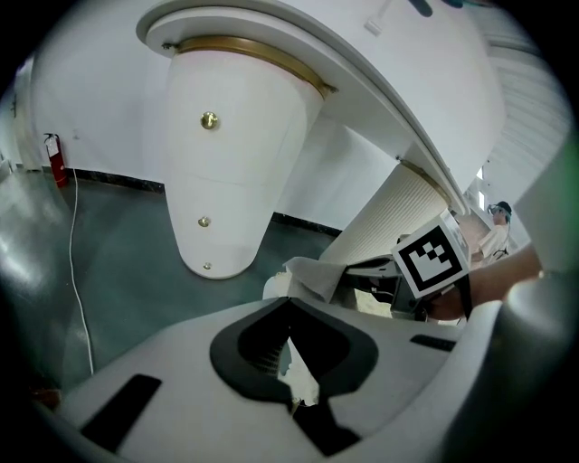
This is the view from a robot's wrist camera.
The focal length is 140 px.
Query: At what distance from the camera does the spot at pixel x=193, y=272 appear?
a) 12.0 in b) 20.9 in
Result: b
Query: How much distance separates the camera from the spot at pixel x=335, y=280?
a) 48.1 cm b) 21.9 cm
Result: b
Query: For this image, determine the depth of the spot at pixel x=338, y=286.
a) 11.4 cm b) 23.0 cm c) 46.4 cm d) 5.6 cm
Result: b
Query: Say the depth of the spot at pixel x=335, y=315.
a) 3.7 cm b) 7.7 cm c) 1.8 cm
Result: b
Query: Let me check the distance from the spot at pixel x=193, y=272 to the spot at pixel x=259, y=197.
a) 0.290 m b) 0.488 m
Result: b
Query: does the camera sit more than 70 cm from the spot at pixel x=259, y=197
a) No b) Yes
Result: a
